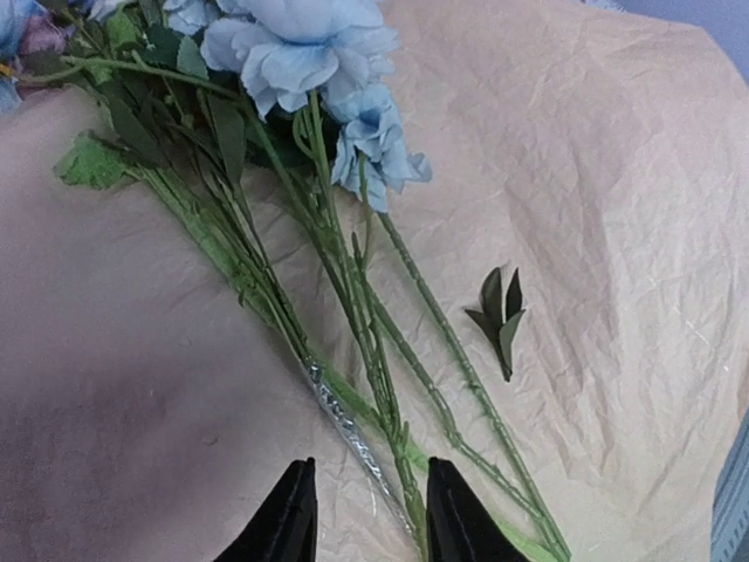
Answer right or left: where is the dark green leaf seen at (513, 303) relative to the blue bloom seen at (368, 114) in the photo? right
Looking across the image horizontally, which side of the gripper fingers is the wrapping paper seen at (581, 131) on? right
